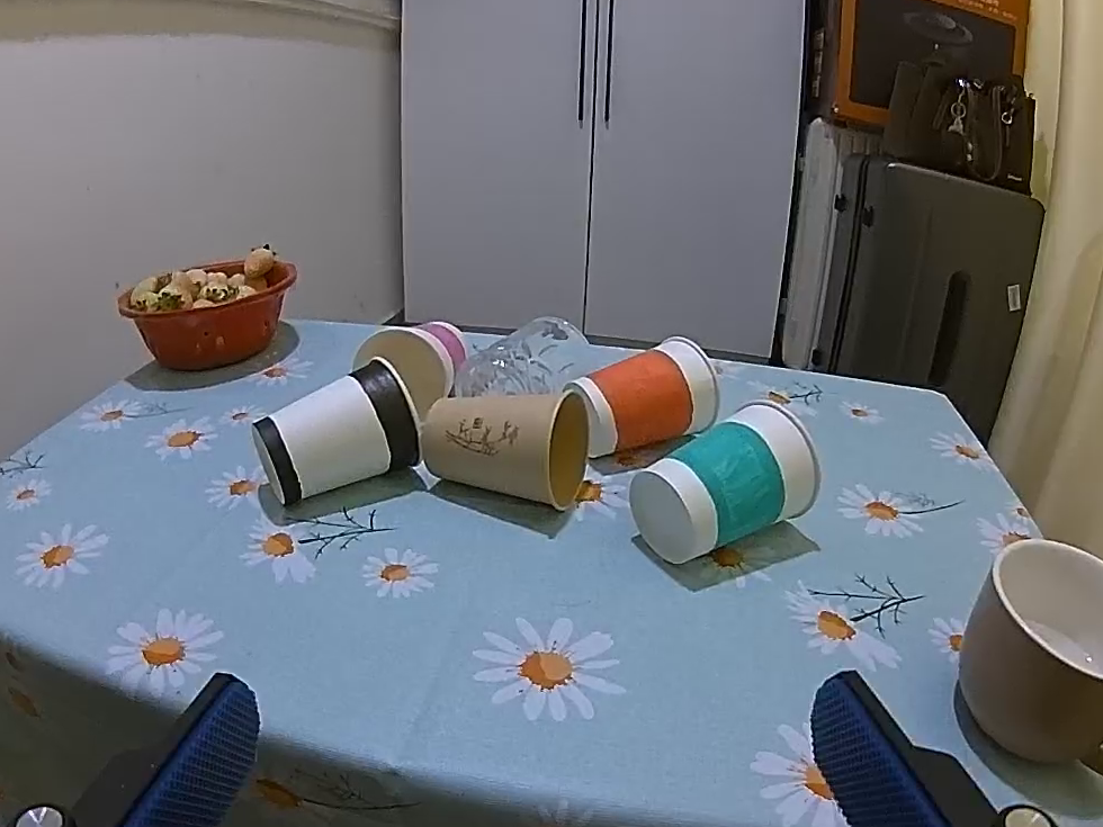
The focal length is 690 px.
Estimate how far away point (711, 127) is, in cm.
147.1
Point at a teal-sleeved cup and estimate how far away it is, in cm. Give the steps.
Position in the image: (741, 478)
Endpoints: (704, 434), (746, 536)
Apparent span = sqrt((746 - 704)^2 + (536 - 434)^2) = 110 px
Actual span: about 5.9 cm
Depth = focal length * actual span / apparent span = 690 * 5.9 / 110 = 37.0 cm
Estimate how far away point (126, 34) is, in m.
0.703
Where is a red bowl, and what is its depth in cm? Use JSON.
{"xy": [215, 335], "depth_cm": 57.6}
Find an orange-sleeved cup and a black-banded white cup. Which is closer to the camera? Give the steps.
Orange-sleeved cup: at (653, 397), depth: about 44.8 cm
Black-banded white cup: at (347, 432), depth: about 39.7 cm
Compare the depths: 39.7 < 44.8
Answer: black-banded white cup
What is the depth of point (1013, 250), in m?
0.991
